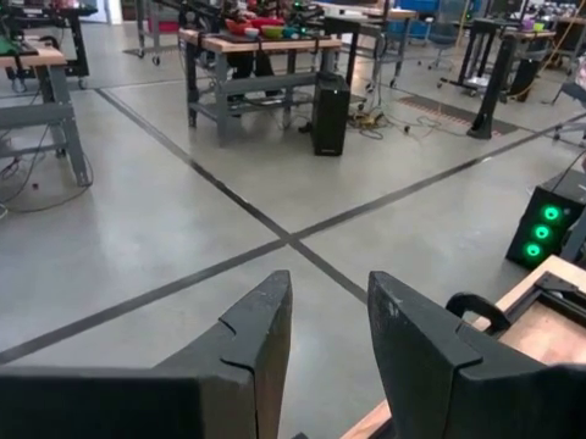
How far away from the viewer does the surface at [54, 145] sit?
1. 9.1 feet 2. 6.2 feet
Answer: 1.
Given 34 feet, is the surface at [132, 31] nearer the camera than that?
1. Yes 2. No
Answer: 1.
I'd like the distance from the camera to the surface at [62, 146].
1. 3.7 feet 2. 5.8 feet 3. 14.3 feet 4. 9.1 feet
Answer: 4.
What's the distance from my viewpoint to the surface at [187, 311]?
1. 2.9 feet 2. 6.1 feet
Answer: 2.
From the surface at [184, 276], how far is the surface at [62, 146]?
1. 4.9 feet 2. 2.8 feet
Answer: 1.
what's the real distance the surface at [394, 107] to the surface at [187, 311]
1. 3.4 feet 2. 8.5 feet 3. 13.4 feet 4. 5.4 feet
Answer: 3.
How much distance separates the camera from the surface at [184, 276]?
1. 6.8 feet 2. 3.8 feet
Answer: 1.
